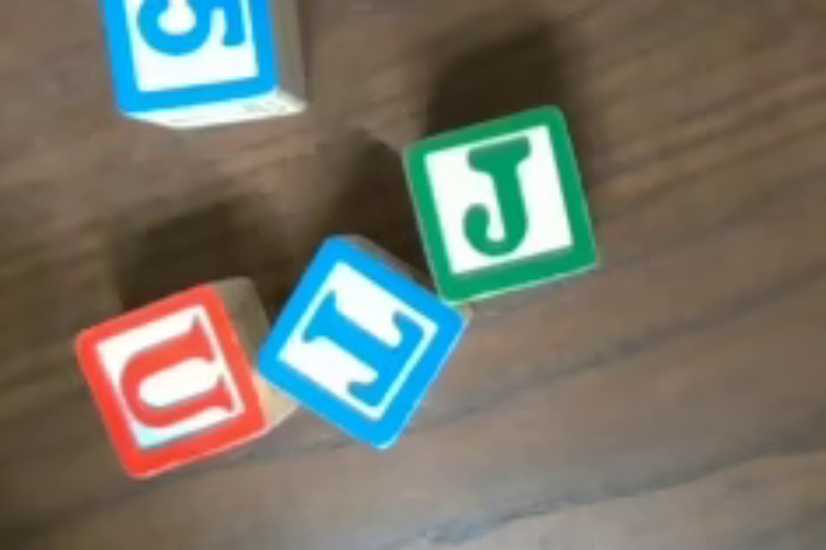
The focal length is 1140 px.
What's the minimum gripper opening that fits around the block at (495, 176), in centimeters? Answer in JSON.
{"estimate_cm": 3.0}
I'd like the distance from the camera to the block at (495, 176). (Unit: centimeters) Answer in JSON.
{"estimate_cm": 20.6}
